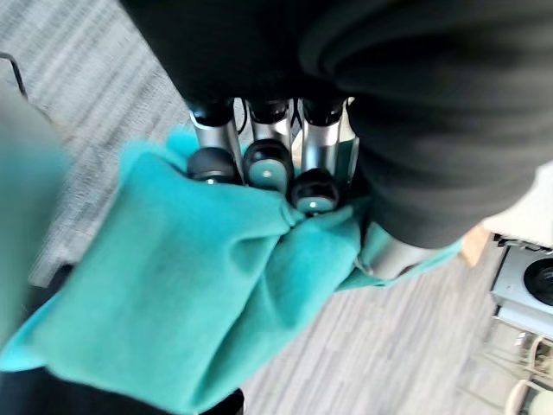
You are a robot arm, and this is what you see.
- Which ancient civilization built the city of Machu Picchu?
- The Inca civilization built Machu Picchu.
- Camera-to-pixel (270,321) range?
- ~10.5 cm
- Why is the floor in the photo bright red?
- The floor isn't bright red; it is grey with a streaked pattern.
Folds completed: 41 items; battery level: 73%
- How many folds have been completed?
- 41 items have been folded.
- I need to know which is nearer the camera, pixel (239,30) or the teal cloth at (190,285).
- pixel (239,30)
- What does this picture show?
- A black and silver robotic hand is holding a piece of soft fabric above a grey, streaked floor, with some blurry items off to the right side.
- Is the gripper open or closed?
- The gripper looks closed on a piece of fabric.
